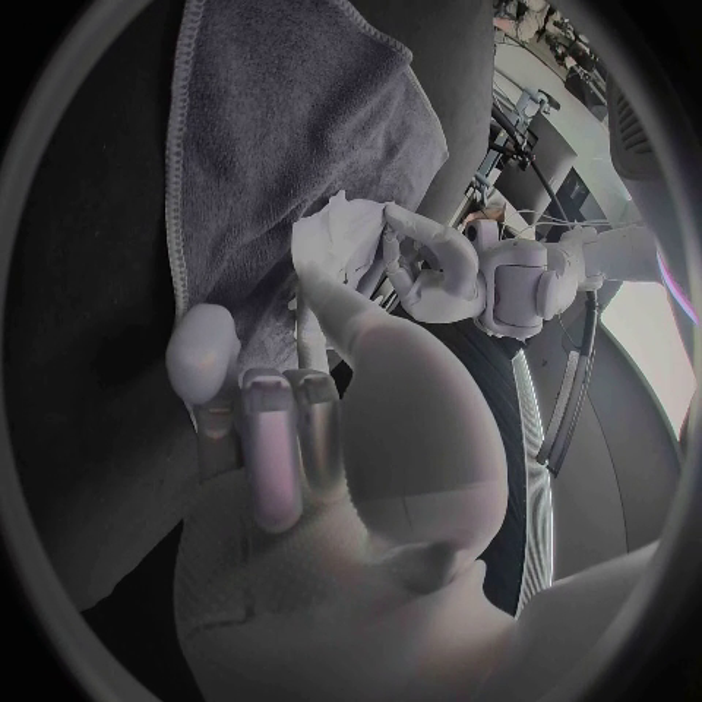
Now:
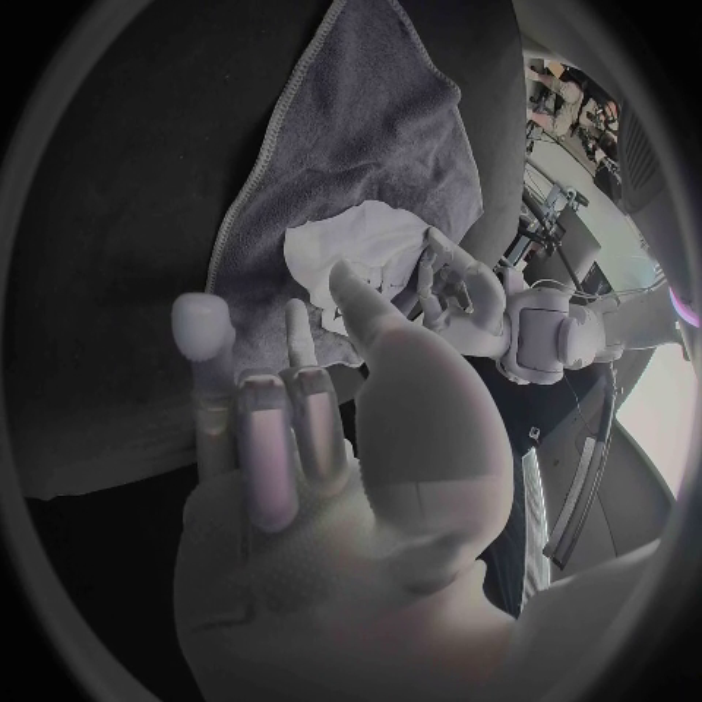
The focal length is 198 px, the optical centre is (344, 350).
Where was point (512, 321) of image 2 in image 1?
[487, 281]
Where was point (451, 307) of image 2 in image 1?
[421, 276]
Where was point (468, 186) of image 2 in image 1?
[429, 140]
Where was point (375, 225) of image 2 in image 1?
[325, 240]
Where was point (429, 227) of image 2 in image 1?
[386, 205]
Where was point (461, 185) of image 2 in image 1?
[420, 143]
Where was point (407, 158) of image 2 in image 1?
[349, 158]
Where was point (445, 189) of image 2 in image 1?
[402, 157]
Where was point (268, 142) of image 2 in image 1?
[177, 269]
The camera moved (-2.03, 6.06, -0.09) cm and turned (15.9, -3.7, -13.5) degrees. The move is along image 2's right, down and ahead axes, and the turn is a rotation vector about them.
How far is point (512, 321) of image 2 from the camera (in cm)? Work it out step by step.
Match in image 1: (487, 281)
Lens distortion: too large to triangulate
Depth ≈ 20.3 cm
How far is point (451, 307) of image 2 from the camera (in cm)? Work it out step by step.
Match in image 1: (421, 276)
Lens distortion: too large to triangulate
Depth ≈ 23.1 cm
